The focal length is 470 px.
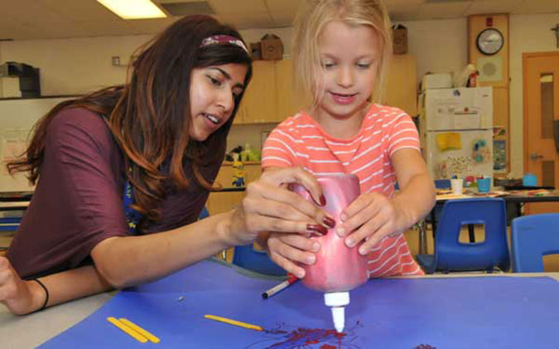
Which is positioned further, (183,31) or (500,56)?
(500,56)

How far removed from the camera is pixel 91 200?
889 millimetres

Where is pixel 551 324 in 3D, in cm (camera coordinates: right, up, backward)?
(41, -23, -71)

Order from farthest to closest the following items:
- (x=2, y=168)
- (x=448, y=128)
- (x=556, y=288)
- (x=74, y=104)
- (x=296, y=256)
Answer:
(x=2, y=168)
(x=448, y=128)
(x=74, y=104)
(x=556, y=288)
(x=296, y=256)

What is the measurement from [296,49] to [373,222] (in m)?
0.57

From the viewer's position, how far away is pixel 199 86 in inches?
45.0

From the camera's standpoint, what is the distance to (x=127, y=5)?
5.03m

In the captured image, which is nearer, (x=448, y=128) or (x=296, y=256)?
(x=296, y=256)

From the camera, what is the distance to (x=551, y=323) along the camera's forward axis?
71cm

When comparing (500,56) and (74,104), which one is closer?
(74,104)

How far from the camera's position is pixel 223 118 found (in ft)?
4.03

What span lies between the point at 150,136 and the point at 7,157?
6.24 m

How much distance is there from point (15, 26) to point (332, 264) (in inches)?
260

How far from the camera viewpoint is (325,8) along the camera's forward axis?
3.18 ft

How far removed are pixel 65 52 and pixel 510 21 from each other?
19.6 feet

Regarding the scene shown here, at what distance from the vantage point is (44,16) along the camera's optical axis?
5.51 meters

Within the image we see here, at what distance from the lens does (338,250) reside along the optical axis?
582mm

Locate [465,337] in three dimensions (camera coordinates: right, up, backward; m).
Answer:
(0.26, -0.23, -0.67)

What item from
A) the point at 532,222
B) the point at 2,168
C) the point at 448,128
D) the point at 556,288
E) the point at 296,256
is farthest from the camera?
the point at 2,168

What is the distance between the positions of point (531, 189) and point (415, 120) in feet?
8.39

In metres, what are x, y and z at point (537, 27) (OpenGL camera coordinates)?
(3.28, 1.87, -5.98)

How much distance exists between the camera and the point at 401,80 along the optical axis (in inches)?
229

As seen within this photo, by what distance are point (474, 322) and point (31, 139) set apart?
1.01 meters
